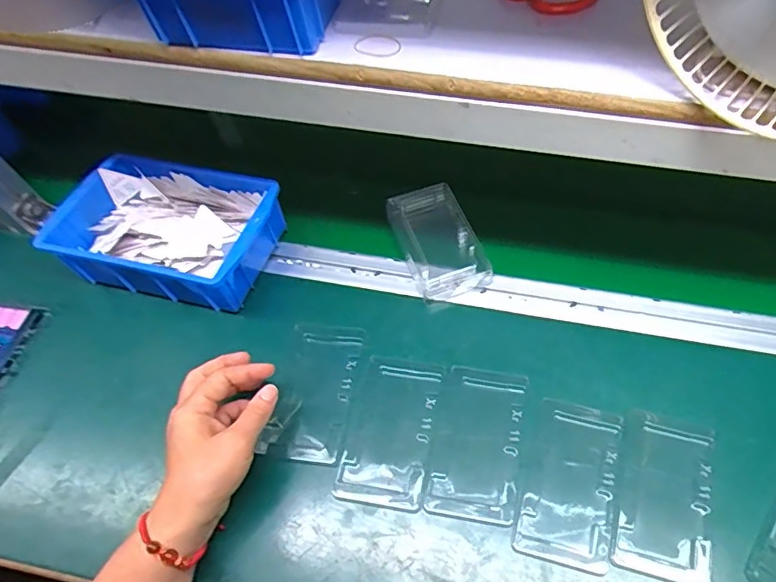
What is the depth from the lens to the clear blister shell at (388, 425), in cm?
46.3
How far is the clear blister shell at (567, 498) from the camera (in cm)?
43.9
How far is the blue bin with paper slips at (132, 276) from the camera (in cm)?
55.1
